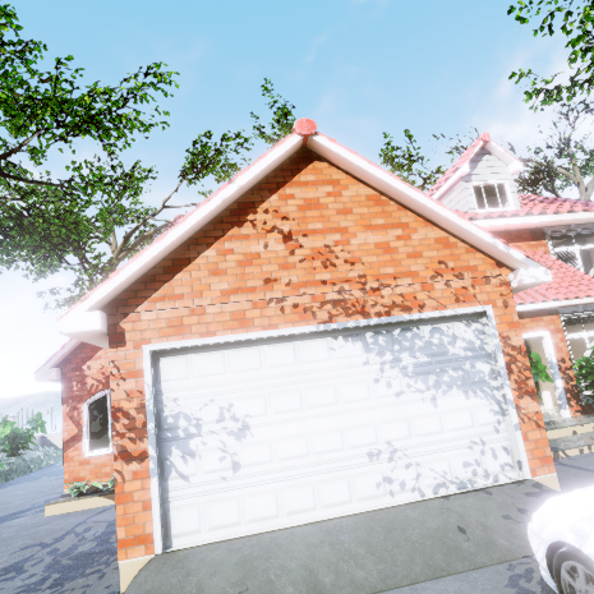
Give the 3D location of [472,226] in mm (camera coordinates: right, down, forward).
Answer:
(2690, -1083, 6242)

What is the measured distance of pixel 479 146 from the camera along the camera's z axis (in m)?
13.8

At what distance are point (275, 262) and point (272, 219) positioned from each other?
68 centimetres

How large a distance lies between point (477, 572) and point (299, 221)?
4812mm

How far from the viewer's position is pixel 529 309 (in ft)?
34.7

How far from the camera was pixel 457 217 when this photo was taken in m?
6.24

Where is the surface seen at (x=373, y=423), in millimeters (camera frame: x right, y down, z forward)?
(1093, 1793, 5781)

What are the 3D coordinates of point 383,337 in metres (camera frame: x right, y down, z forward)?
(1.30, 0.61, 6.08)

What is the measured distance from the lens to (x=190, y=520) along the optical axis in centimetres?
520

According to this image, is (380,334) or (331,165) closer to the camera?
(380,334)

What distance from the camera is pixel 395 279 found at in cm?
620

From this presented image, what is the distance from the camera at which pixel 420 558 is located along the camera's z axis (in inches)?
174

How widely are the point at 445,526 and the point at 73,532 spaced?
6786 millimetres

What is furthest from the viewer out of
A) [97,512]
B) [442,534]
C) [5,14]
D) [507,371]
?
[5,14]

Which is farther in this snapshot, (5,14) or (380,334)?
(5,14)

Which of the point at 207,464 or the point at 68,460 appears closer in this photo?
the point at 207,464

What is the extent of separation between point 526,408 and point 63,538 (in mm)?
8186

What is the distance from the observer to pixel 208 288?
19.0 feet

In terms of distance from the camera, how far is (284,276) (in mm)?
5967

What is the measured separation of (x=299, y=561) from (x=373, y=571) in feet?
2.69

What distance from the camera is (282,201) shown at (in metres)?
6.23

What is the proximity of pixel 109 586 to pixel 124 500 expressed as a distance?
110cm

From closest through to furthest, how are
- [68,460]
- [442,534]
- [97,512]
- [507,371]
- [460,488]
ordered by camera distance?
[442,534]
[460,488]
[507,371]
[97,512]
[68,460]
